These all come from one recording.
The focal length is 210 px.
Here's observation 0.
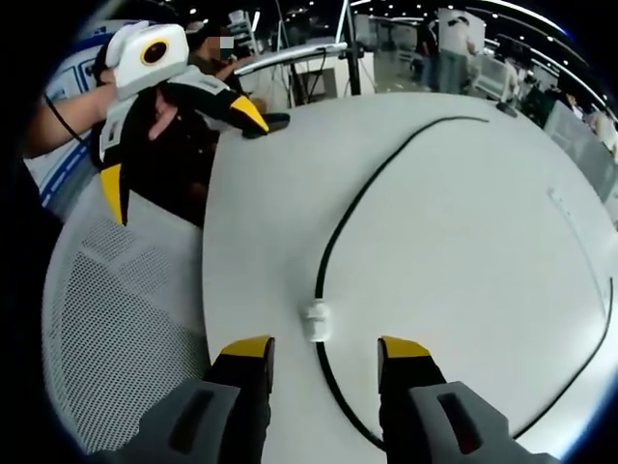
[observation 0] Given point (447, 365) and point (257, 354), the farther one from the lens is point (447, 365).
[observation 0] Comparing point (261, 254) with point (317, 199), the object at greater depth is point (317, 199).
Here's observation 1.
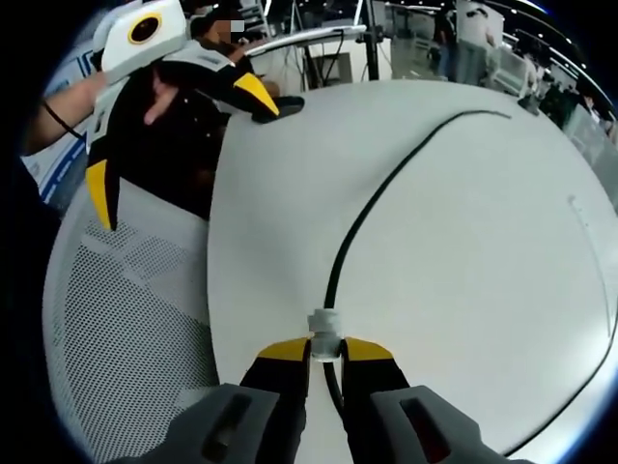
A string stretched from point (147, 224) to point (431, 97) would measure 53.9 cm.
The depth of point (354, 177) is 21.5 cm.
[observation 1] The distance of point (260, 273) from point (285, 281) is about 2.6 cm.
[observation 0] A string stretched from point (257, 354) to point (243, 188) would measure 23.4 cm.
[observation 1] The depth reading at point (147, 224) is 17.4 cm.
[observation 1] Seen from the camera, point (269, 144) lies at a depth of 27.7 cm.
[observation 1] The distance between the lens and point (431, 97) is 30.7 cm.
